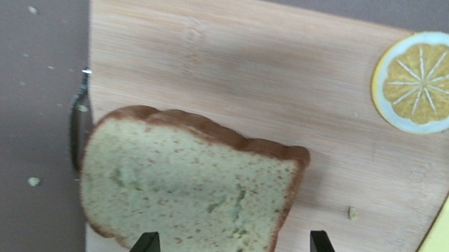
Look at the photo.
1. gripper to the lemon slice at (x=427, y=81): go left or go right?
A. right
B. left
A. right
2. For the gripper to line up with the lemon slice at (x=427, y=81), what vertical move in the gripper frame is needed?
A. up: 0.08 metres
B. down: 0.08 metres
A. up: 0.08 metres
